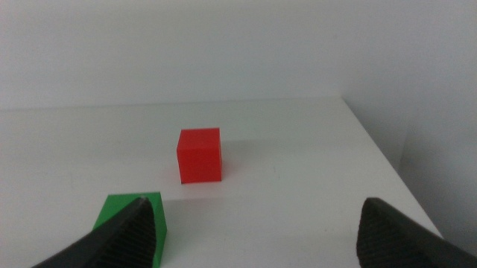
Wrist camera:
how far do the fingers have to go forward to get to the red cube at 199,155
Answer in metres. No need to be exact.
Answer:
0.26 metres in the pointing direction.
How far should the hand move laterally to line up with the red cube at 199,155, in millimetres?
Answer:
Maybe 53 millimetres to the left.
